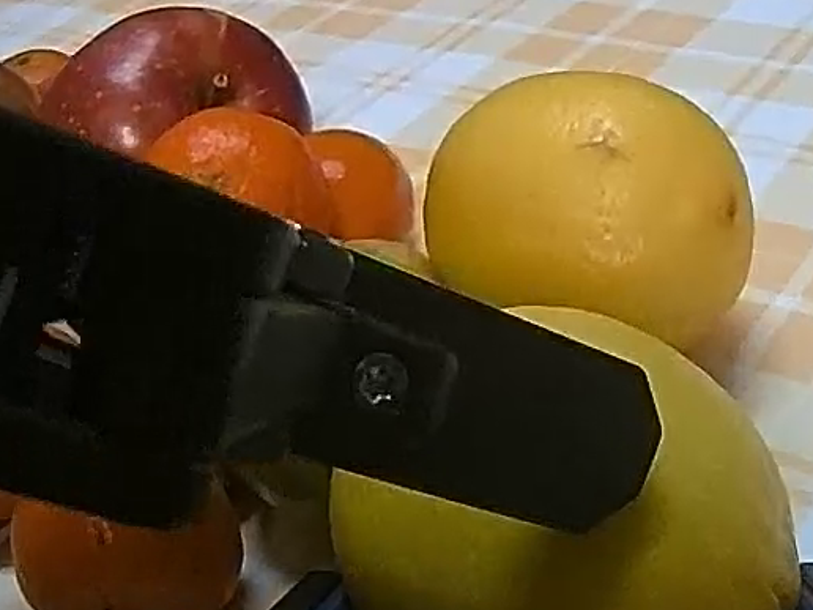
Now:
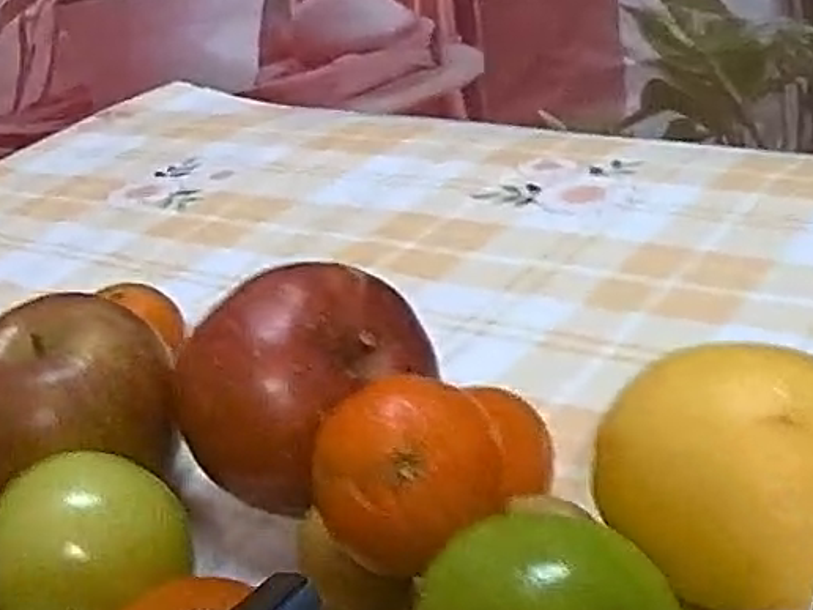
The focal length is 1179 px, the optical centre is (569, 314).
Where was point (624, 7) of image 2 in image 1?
out of view
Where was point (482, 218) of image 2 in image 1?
out of view
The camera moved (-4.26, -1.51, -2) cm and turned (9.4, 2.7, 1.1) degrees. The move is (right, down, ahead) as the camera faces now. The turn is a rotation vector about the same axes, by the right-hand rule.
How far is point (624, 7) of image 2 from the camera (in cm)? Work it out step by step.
Same point in image 1: out of view, so can't triangulate
Estimated depth ~ 86.3 cm
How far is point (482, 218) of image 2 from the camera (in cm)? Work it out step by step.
Same point in image 1: out of view, so can't triangulate
Estimated depth ~ 44.8 cm
